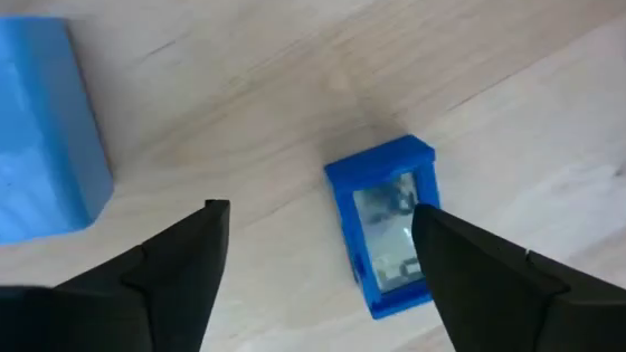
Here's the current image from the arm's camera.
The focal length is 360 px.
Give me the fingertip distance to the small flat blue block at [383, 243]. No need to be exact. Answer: 4 centimeters
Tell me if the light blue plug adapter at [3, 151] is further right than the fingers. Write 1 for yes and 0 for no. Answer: 0
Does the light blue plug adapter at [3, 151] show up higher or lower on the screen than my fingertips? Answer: higher
